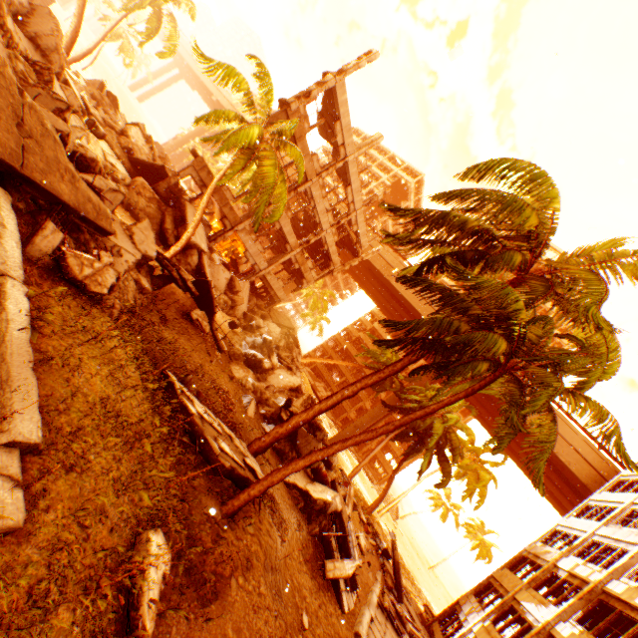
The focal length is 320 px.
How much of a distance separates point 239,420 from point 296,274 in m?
21.6

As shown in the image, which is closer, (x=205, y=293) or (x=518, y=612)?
(x=205, y=293)

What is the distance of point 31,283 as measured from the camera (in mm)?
5176

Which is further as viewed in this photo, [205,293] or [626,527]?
[626,527]

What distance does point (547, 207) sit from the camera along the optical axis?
7766 mm

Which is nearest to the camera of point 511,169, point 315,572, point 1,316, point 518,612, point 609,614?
point 1,316

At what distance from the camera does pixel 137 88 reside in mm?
77062

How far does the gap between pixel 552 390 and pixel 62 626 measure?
7.00 metres

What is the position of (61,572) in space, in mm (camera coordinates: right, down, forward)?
(-2405, 2367, 2977)

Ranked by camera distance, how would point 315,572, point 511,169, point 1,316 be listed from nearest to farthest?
point 1,316 < point 511,169 < point 315,572

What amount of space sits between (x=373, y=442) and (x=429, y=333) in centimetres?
4957

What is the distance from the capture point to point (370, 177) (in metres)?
72.4

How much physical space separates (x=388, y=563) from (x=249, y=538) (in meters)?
21.5

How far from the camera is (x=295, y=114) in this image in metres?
18.1

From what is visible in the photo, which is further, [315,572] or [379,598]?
[379,598]

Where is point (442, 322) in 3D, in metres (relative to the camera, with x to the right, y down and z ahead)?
(2.67, 0.08, 6.92)

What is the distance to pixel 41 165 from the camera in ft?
20.3

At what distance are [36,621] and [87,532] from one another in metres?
1.39

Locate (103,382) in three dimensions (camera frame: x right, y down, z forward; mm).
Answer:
(-3507, 1029, 5184)

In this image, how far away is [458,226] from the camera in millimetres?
9031

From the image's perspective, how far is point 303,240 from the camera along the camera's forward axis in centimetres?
2617

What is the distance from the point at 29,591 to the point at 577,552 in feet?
85.0

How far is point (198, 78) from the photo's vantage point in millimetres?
70375
